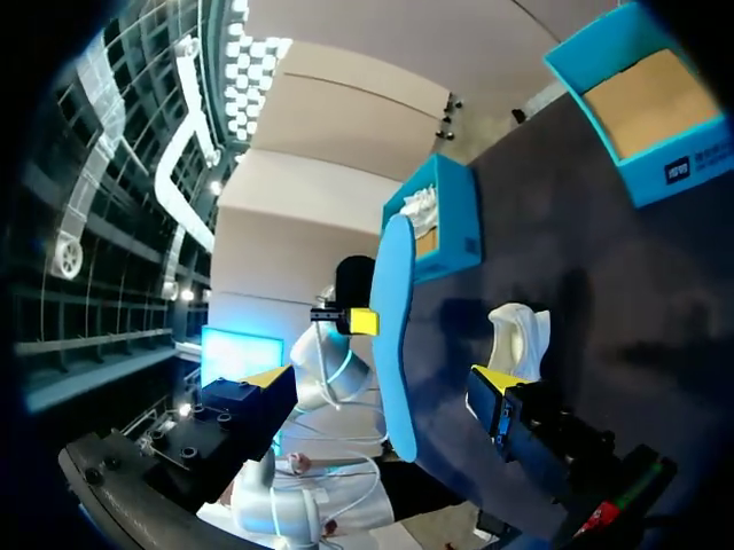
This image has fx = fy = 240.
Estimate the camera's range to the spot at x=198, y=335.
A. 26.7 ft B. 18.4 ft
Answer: B.
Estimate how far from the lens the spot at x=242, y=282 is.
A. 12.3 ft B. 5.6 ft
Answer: B.
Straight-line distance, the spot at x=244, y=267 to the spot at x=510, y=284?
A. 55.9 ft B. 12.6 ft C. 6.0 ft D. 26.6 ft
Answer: C.
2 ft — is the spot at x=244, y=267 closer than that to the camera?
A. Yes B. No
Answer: B.
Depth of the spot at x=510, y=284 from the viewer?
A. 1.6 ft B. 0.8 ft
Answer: A.
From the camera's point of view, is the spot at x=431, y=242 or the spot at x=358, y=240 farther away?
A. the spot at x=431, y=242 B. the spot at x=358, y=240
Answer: B.
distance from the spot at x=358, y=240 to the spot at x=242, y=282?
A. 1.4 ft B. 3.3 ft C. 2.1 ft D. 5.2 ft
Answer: B.
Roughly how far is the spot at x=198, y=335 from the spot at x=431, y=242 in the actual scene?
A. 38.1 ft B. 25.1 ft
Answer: B.
